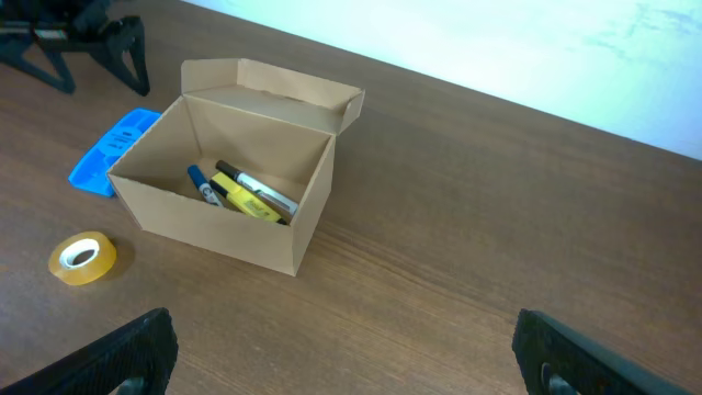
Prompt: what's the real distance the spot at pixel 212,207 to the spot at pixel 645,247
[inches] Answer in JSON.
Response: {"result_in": 21.5}

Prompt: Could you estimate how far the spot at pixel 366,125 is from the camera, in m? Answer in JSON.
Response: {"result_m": 0.570}

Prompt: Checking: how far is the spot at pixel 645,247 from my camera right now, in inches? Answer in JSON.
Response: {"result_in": 18.6}

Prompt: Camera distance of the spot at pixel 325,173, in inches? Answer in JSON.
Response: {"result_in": 15.9}

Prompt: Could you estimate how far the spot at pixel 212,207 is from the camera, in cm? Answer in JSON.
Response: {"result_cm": 33.0}

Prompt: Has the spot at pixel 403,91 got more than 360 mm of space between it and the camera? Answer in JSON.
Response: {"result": true}

